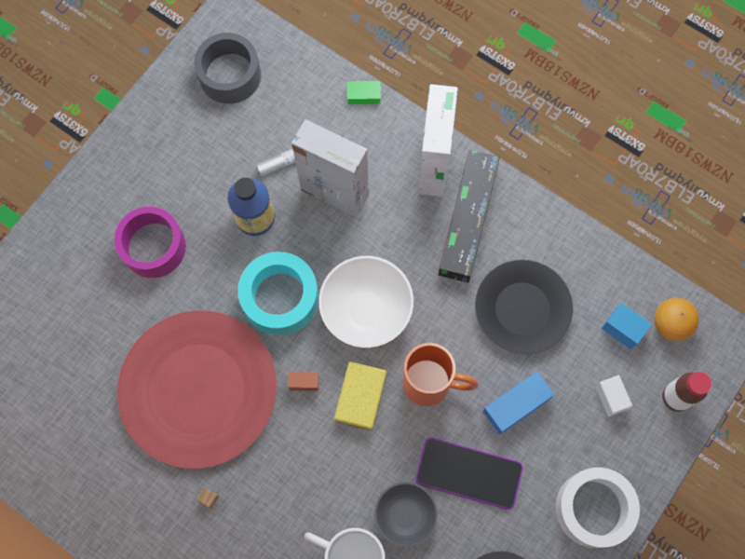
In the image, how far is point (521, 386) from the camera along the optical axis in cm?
146.1

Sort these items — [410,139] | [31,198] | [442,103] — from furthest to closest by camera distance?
[31,198] > [410,139] > [442,103]

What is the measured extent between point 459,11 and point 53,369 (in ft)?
4.255

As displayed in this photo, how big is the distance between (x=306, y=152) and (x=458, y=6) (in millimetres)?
1076

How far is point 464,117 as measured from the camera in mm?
2270

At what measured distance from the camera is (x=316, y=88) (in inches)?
64.11

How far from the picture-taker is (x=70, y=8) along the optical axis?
7.715 ft

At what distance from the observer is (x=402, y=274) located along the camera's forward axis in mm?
1491

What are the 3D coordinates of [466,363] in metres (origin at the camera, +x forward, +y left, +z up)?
(1.505, -0.136, -0.123)

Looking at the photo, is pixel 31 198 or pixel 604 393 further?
pixel 31 198

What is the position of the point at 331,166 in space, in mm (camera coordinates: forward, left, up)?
(1414, 57, 155)

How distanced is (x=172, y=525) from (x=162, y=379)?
0.208 m

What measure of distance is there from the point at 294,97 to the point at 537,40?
88.9 cm

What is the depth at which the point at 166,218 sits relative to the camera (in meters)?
1.520

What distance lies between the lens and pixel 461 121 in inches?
89.26

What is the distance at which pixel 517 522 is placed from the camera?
1442 millimetres

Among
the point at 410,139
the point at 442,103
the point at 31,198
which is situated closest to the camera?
the point at 442,103

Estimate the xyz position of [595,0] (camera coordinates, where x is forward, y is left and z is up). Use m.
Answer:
(2.347, -0.507, 0.634)

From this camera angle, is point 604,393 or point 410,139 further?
point 410,139

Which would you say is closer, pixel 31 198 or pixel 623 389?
pixel 623 389

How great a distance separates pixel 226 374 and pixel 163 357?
9.7cm

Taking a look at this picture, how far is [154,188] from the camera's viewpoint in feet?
5.197

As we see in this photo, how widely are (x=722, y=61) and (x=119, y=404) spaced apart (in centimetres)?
155.7
